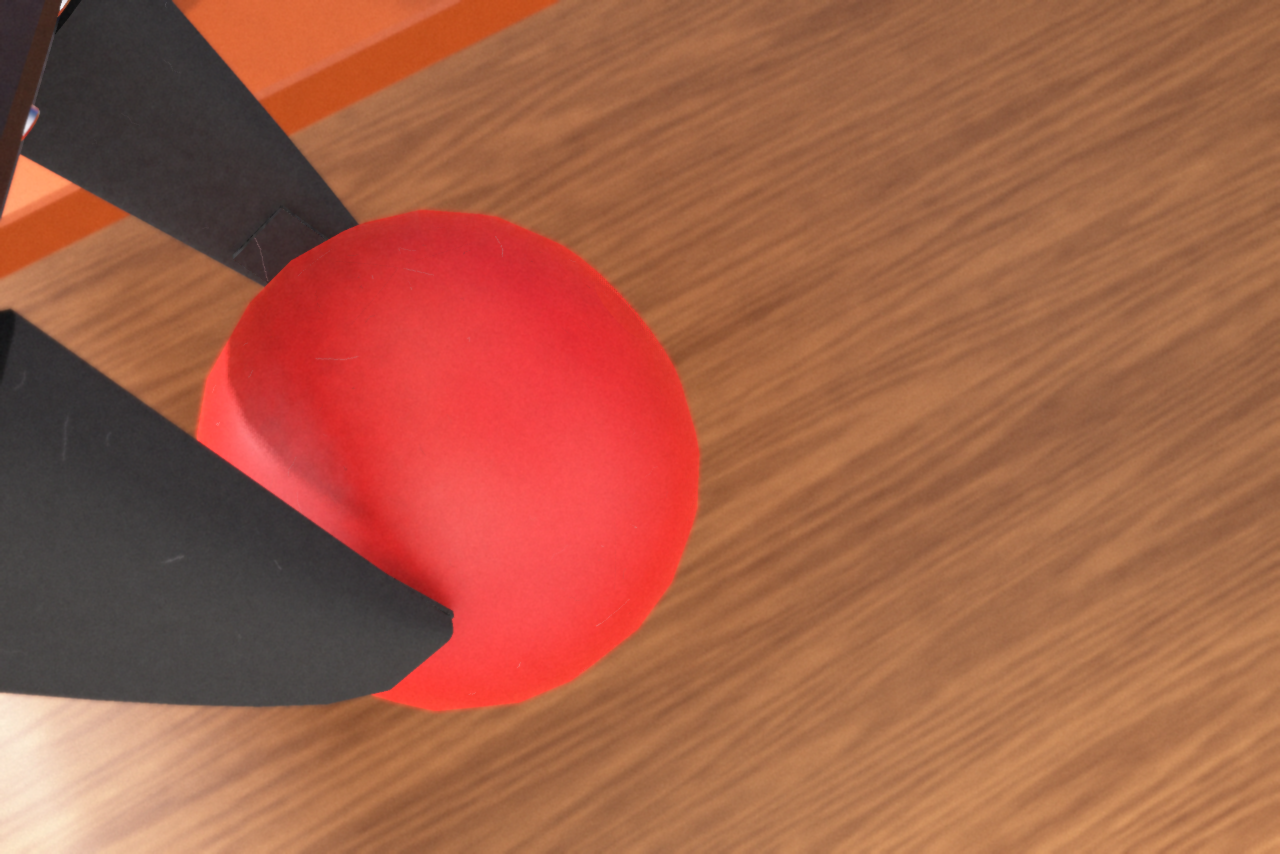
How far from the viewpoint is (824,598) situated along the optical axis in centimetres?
104.8

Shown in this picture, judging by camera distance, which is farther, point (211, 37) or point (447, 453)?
point (211, 37)

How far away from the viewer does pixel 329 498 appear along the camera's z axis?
0.167 meters

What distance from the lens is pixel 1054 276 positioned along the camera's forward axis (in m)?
1.131

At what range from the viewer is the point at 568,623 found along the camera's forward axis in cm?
17.8

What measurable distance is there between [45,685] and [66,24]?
104 millimetres

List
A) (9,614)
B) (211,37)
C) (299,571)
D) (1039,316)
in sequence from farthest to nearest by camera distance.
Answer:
(1039,316) > (211,37) > (299,571) > (9,614)

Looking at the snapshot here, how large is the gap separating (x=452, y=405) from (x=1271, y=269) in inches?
43.98

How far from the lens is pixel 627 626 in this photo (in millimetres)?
190

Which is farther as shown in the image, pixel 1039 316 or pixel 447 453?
pixel 1039 316

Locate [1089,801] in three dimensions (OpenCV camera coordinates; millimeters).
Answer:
(333, 278, 993)

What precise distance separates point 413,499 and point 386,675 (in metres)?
0.022

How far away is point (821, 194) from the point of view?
3.814 feet

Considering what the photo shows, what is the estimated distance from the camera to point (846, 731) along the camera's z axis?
3.329 ft

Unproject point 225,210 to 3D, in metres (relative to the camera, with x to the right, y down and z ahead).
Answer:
(-0.065, -0.034, 0.210)

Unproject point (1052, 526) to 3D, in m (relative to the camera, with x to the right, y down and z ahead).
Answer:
(0.327, 0.079, 1.061)

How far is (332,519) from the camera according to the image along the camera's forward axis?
0.167m

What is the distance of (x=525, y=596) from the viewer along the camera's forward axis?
0.172 m

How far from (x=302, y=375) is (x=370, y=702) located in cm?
90.5

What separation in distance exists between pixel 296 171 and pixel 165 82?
2.4 centimetres

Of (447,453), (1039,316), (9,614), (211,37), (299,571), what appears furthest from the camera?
(1039,316)

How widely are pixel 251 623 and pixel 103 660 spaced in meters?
0.014

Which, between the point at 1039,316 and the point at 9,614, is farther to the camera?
the point at 1039,316
